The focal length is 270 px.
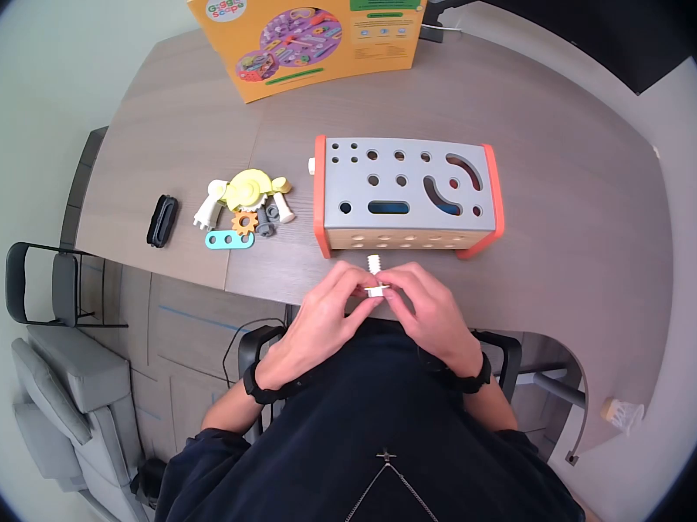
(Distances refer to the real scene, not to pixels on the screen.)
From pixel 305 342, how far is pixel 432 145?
0.300 m

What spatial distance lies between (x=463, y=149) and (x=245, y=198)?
1.206ft

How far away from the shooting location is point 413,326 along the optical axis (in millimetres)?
318

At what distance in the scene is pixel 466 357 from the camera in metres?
0.312

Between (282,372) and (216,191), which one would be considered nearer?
(282,372)

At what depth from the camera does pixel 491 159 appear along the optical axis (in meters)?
0.315

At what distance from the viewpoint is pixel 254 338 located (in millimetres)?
484

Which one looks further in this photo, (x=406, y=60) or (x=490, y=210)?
(x=406, y=60)

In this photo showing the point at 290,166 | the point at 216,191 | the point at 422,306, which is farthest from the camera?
the point at 290,166

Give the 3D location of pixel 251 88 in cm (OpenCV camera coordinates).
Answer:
(-21.7, -39.4, 48.8)

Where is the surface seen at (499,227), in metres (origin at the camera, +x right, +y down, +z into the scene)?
(0.202, -0.043, 0.315)

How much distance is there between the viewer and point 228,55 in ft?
1.110

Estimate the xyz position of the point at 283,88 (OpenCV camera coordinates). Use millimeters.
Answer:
(-139, -384, 492)

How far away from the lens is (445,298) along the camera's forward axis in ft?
1.007

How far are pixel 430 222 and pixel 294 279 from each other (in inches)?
10.33

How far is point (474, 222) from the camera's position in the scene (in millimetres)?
319

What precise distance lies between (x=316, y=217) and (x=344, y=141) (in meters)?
0.109

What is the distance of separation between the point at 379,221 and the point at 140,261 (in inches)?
21.26

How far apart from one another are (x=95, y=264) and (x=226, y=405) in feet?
5.222

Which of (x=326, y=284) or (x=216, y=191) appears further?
(x=216, y=191)

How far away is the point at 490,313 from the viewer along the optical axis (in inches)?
18.92

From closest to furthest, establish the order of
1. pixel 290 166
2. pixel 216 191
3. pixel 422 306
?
pixel 422 306 → pixel 216 191 → pixel 290 166

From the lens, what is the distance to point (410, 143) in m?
0.323
